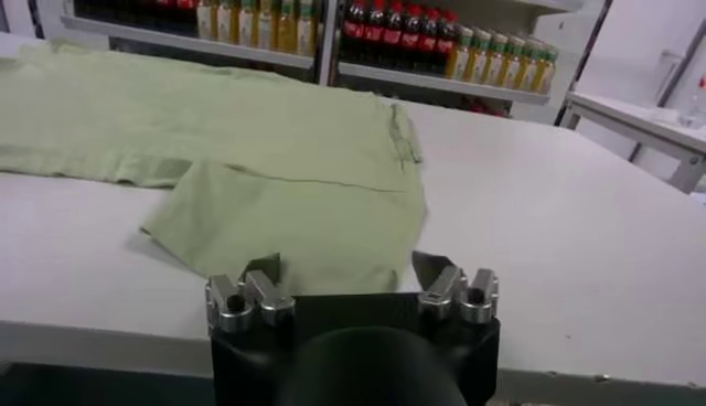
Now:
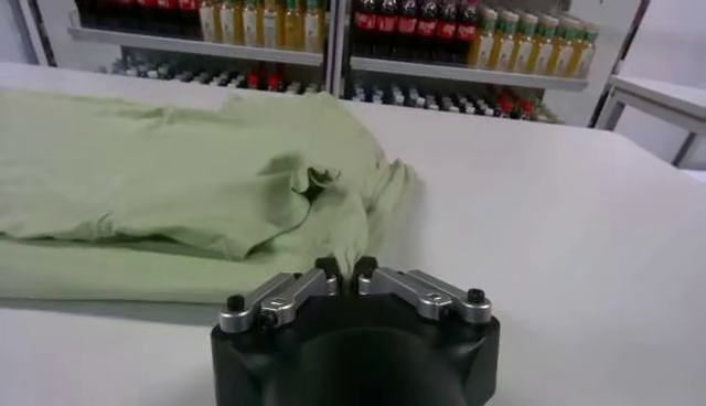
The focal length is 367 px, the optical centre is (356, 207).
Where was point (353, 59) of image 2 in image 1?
[341, 64]
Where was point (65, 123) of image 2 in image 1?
[125, 90]
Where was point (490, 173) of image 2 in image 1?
[475, 150]
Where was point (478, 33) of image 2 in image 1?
[455, 48]
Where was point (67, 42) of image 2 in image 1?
[60, 30]
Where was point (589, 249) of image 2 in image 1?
[551, 199]
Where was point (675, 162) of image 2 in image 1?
hidden
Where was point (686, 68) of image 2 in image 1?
[630, 92]
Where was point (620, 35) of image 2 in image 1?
[576, 58]
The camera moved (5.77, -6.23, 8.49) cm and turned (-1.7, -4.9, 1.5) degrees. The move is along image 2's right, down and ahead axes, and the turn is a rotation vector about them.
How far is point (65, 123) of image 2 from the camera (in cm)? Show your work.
Same point in image 1: (125, 90)
Lens distortion: small
Corrected for the turn = (125, 90) rotated by (1.7, 4.9, -1.5) degrees = (162, 89)
Shift in x = 162 - 65 = 97 px
Pixels from centre = 162 - 356 = -194 px
Depth = (focal length × move right - pixels from centre × move ahead) / shift = (367 × 5.77 - (-194) × 8.49) / 97 = (2117.59 - (-1647.06)) / 97 = 3764.65 / 97 = 38.8 cm
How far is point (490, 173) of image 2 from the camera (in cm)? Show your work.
Same point in image 1: (475, 150)
Lens distortion: small
Corrected for the turn = (475, 150) rotated by (1.7, 4.9, -1.5) degrees = (510, 133)
Shift in y = 133 - 173 = -40 px
Pixels from centre = 133 - 207 = -74 px
Depth = (focal length × move down - pixels from centre × move ahead) / shift = (367 × (-6.23) - (-74) × 8.49) / (-40) = (-2286.41 - (-628.26)) / (-40) = -1658.15 / (-40) = 41.5 cm
